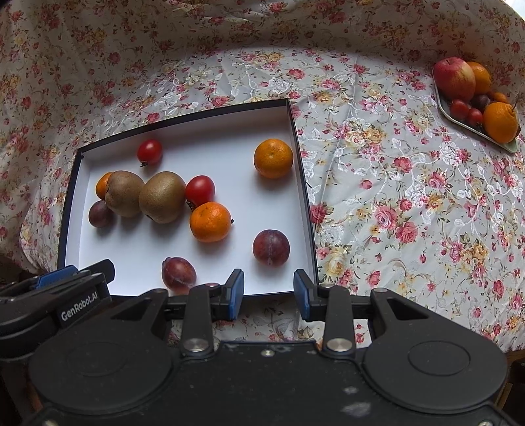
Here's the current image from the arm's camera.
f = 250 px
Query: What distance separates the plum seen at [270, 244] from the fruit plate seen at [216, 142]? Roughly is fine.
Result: roughly 15 centimetres
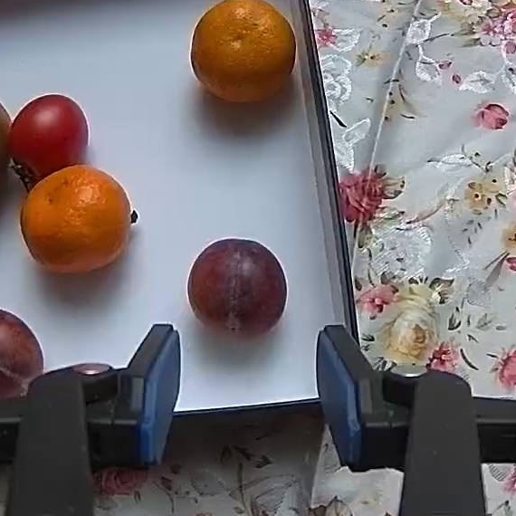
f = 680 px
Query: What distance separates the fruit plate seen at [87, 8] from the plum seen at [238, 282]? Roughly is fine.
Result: roughly 16 centimetres
